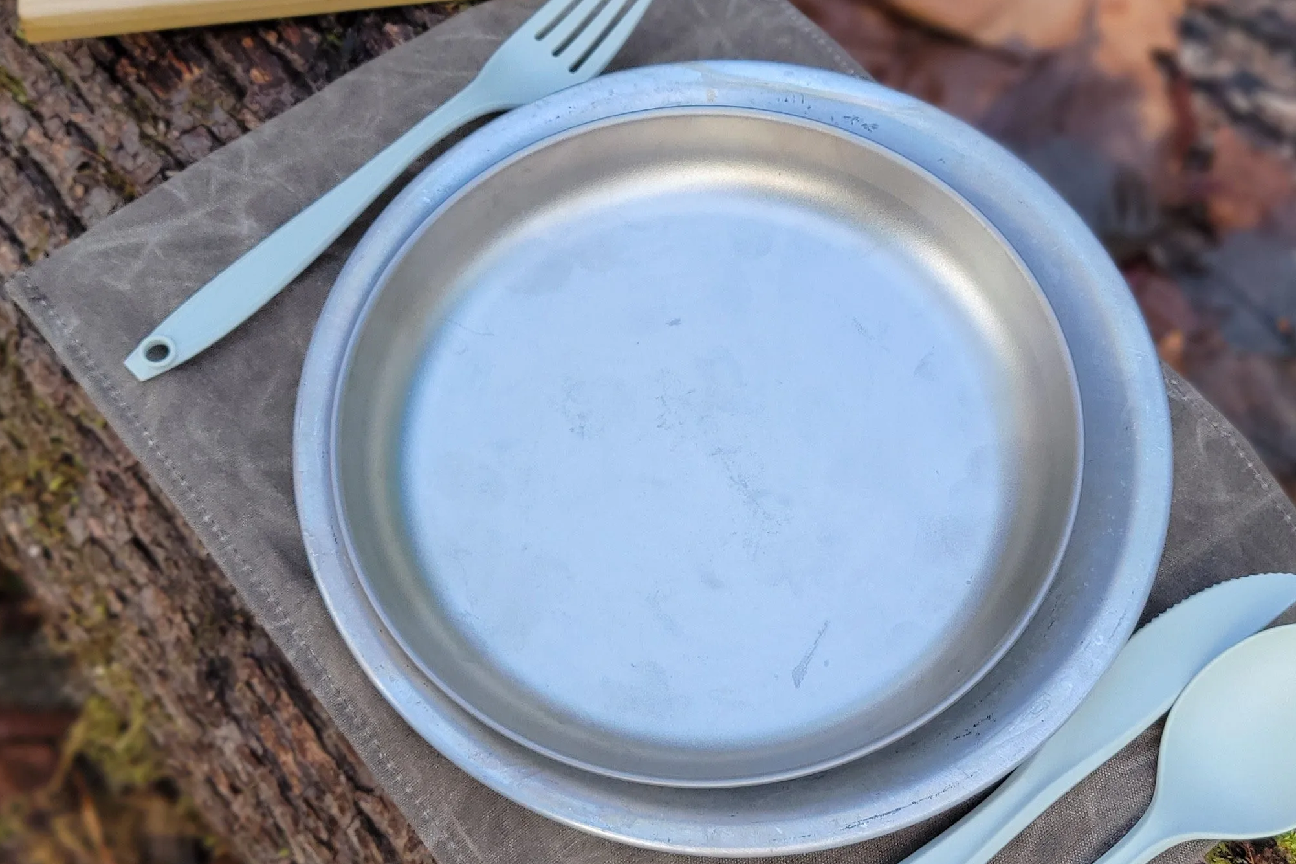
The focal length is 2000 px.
The distance from the stainless steel plate near (1017, 674) to the light blue plastic fork near (492, 90) is 22.1 cm.
Seen from the camera, the stainless steel plate near (1017, 674) lies at a depth of 46.9 cm.
Comparing the light blue plastic fork near (492, 90) with the light blue plastic knife near (981, 832), the nearer to the camera is the light blue plastic knife.
In this image, the depth of the spot at (710, 338) is roughly 52.3 cm.
The estimated distance from the light blue plastic knife near (981, 832) to the spot at (710, 338) is 14.3 cm.
